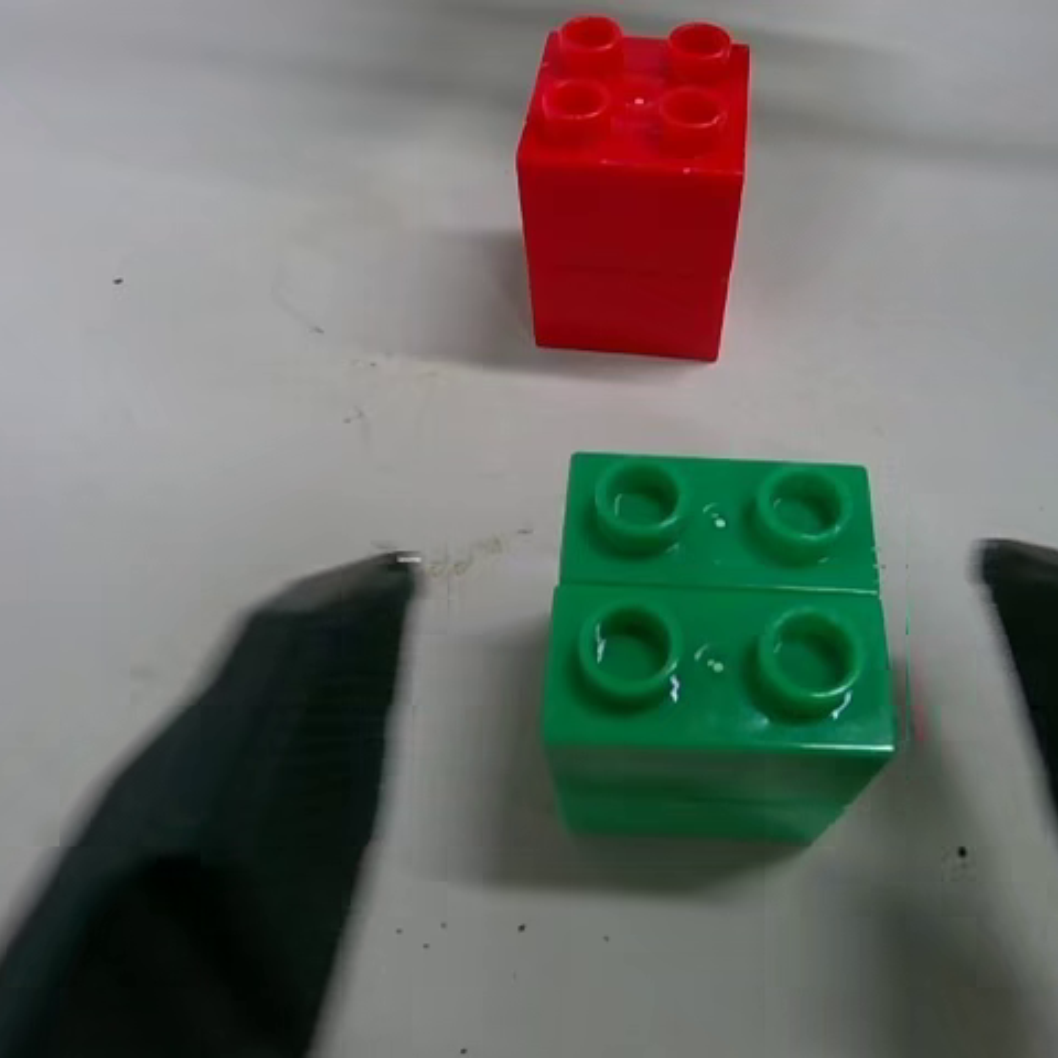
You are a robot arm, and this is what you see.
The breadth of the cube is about 3.2 centimeters.
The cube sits 8.2 centimeters from the camera.
